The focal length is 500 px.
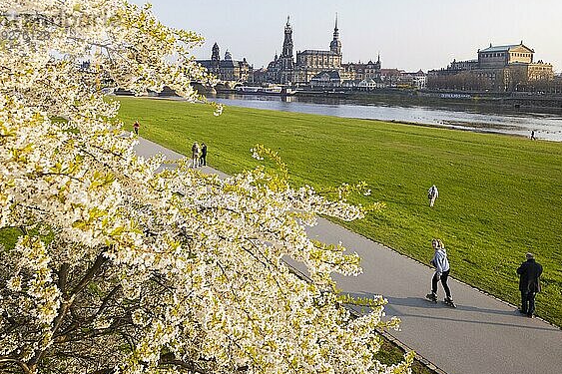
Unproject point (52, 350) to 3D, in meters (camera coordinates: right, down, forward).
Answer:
(-2.37, 1.70, 5.14)

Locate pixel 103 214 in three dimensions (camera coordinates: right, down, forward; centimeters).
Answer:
(-109, 17, 305)

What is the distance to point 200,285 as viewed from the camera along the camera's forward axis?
3856 mm

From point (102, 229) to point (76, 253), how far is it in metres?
1.95

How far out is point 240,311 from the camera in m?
4.05

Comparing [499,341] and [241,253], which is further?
[499,341]

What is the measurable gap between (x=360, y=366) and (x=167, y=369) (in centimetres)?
181

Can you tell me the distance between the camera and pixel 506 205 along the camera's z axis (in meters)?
21.7

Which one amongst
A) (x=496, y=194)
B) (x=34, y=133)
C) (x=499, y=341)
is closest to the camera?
(x=34, y=133)

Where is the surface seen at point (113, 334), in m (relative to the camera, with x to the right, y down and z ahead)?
(-1.95, 1.71, 5.77)

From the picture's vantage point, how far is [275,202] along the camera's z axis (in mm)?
4843

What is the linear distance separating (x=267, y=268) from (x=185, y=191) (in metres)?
1.26

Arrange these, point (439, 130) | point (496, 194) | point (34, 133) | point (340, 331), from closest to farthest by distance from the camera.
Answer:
point (34, 133) → point (340, 331) → point (496, 194) → point (439, 130)

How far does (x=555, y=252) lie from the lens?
626 inches

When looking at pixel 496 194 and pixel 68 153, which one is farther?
pixel 496 194

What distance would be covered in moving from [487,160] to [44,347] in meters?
33.3

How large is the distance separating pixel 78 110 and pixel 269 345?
11.4 feet

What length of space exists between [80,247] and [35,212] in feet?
2.57

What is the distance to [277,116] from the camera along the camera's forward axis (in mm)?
60288

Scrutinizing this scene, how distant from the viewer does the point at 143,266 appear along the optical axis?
3.57m

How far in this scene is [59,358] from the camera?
591 centimetres

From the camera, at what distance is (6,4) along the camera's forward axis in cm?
425

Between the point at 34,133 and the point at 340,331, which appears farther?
the point at 340,331
